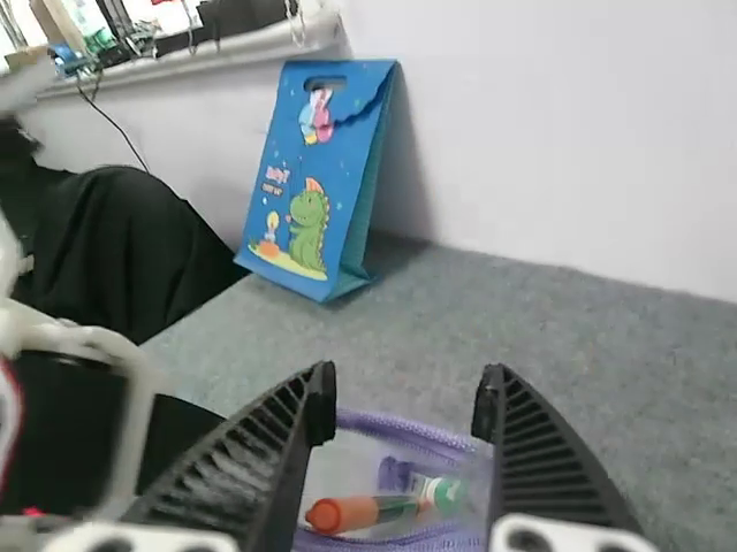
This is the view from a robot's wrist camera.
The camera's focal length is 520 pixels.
| sensor-to-spot at column 582, row 112 distance | 44 cm |
| the spot at column 168, row 94 depth estimate | 95 cm |
| 3D distance between the spot at column 213, row 109 and the spot at column 582, row 112 | 64 cm |
